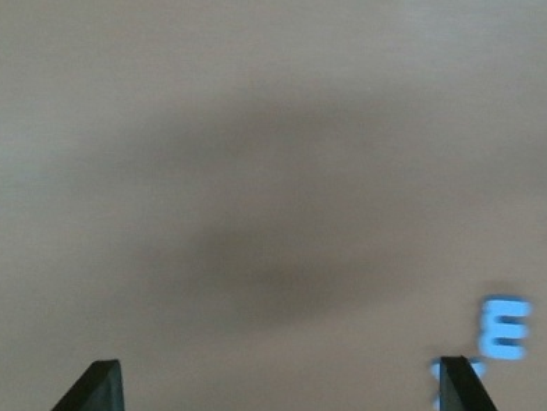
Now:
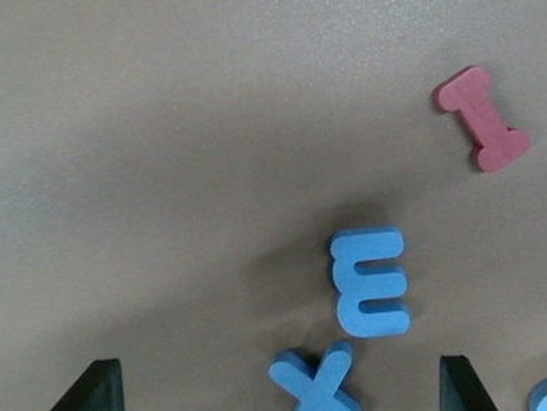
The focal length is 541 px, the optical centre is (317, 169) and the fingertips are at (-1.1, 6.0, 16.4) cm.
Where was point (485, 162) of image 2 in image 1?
out of view
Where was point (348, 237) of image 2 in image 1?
[494, 301]
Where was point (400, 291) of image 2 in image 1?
[518, 336]
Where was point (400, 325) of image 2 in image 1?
[514, 355]
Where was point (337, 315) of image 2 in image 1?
[477, 343]
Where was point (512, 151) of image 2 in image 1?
out of view
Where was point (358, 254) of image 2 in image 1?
[498, 311]
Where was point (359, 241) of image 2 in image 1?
[500, 304]
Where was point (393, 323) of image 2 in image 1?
[509, 353]
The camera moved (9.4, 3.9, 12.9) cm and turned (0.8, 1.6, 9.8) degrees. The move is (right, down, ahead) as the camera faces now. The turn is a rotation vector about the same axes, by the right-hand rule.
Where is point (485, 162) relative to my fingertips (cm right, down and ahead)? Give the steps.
Same point in image 1: out of view, so can't triangulate
Depth by eye ≈ 17.0 cm
Right of the camera = (x − centre x) × depth ÷ focal length = (485 − 317) × 17.0 ÷ 541 = 5.3 cm
Down from the camera = (y − centre y) × depth ÷ focal length = (162 − 169) × 17.0 ÷ 541 = -0.2 cm
Offset = (right, down, depth) − fingertips = (5.3, -0.2, 17.0) − (-1.1, 6.0, 16.4) = (6.4, -6.2, 0.6) cm
Would the fingertips close on that exact spot? no
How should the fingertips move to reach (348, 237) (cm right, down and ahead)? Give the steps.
Same point in image 1: (494, 301)
Lens distortion: small
With the camera's turn undone = (494, 301) rotated by (-0.8, -1.6, -9.8) degrees = (498, 277)
Disparity in x = 498 − 348 = 150 px
Pixels from centre = 498 − 317 = 181 px
Depth = (focal length × move right − pixels from centre × move ahead) ÷ disparity = (541 × 9.4 − 181 × 12.9) ÷ 150 = (5085.4 − 2334.9) ÷ 150 = 2750.5 ÷ 150 = 18.3 cm
Right of the camera = (x − centre x) × depth ÷ focal length = (348 − 317) × 18.3 ÷ 541 = 1.0 cm
Down from the camera = (y − centre y) × depth ÷ focal length = (237 − 169) × 18.3 ÷ 541 = 2.3 cm
Offset = (right, down, depth) − fingertips = (1.0, 2.3, 18.3) − (-1.1, 6.0, 16.4) = (2.1, -3.7, 1.9) cm
Would the fingertips close on that exact spot? no
